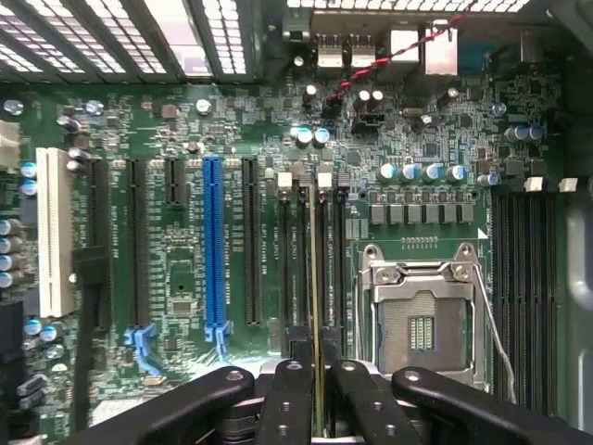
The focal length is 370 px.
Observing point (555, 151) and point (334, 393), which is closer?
point (334, 393)

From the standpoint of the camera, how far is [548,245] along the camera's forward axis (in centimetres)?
21.4

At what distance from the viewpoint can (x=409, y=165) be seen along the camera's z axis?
203 millimetres

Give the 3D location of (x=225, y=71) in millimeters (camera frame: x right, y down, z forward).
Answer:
(-36, -81, 189)

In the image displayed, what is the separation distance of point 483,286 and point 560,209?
0.229 ft

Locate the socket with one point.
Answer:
(422,321)

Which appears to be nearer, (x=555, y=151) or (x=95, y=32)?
(x=95, y=32)

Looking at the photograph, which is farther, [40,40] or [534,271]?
[534,271]

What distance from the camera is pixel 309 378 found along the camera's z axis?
101 millimetres

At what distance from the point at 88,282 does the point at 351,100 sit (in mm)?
169

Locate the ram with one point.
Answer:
[317, 348]

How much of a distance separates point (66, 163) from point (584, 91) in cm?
29.0

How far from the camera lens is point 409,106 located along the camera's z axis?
0.693 ft

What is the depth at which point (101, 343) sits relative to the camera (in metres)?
0.199

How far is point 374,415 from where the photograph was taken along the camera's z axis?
80mm

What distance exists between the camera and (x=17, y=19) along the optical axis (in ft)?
0.453

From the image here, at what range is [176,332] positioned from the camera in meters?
0.202

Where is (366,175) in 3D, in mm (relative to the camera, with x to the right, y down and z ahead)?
(41, -29, 209)

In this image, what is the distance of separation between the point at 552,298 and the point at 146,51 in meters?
0.258
